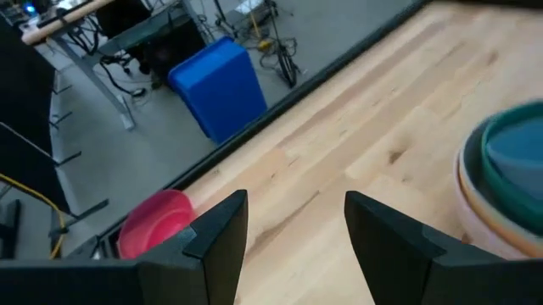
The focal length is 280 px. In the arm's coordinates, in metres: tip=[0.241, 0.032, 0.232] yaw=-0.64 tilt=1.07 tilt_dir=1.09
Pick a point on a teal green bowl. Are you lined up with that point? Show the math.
Teal green bowl: pixel (521, 207)
Spot straight below the gripper: below the image
Gap right in the image ~ 0.143 m
Gap up in the image ~ 0.044 m
Image right, in the arm's axes = (cos(yaw), sin(yaw)) = (cos(-0.64), sin(-0.64)) = (0.802, -0.597)
Image up, in the arm's axes = (-sin(yaw), cos(yaw)) = (0.597, 0.802)
Move = gap right * image right + gap up * image up = 0.143 * (0.802, -0.597) + 0.044 * (0.597, 0.802) = (0.141, -0.050) m
New position = tip + move = (0.241, 0.032) + (0.141, -0.050) = (0.382, -0.018) m
Distance to move = sqrt(0.141**2 + (-0.050)**2) = 0.150 m
Lined up (within 0.02 m)? 0.150 >= 0.02, so no
